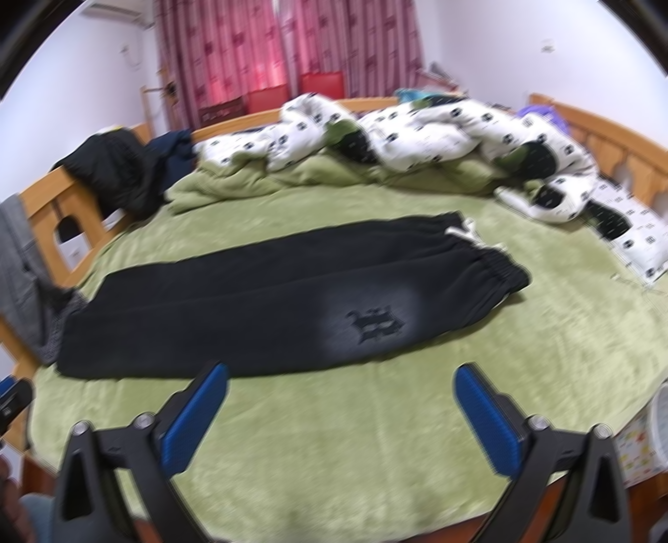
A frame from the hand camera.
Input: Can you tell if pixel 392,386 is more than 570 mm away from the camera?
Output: No.
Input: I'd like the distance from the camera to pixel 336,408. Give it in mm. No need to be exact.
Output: Approx. 285 mm.
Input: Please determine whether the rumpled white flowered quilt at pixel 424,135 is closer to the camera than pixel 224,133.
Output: Yes.
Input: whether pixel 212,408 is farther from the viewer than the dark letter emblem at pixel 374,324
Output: No.
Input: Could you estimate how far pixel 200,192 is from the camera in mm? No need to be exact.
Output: Approx. 854 mm.
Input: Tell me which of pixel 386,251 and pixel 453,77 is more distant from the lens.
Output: Pixel 453,77.
